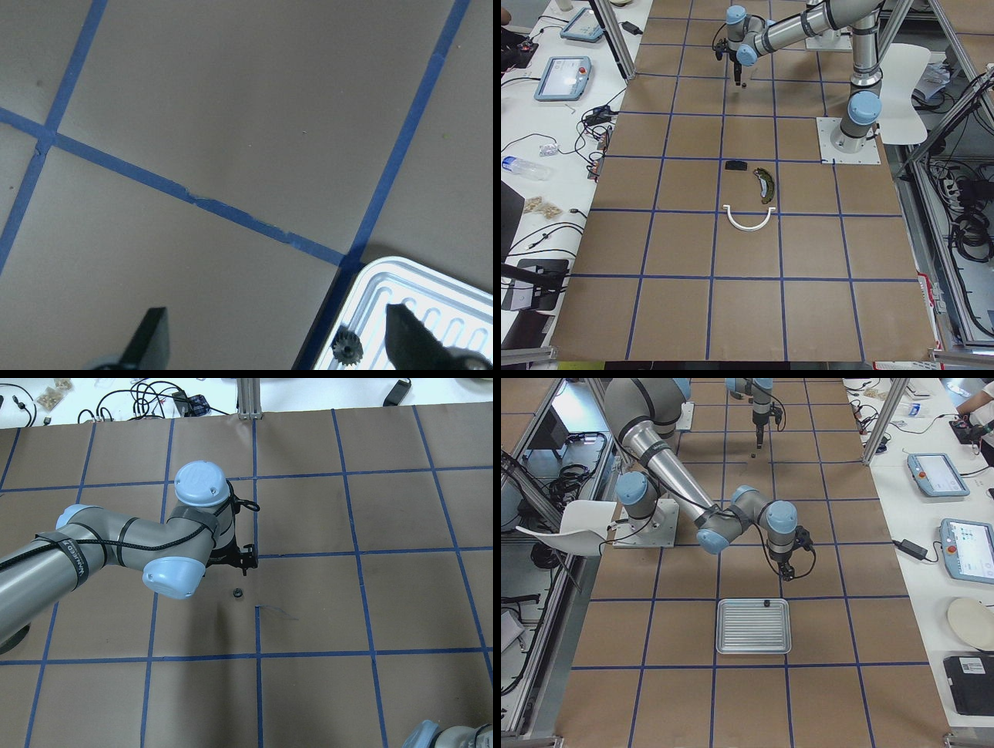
the silvery tray at (431,309) depth value: 266 millimeters
sensor-to-pixel (34,284) distance: 266 millimeters
pixel (264,284) depth (from camera): 267 millimeters
camera range to pixel (179,57): 255 millimeters
measured depth of pixel (331,231): 264 millimeters
the silvery tray at (431,309) ↔ pixel (34,284) distance: 297 millimeters
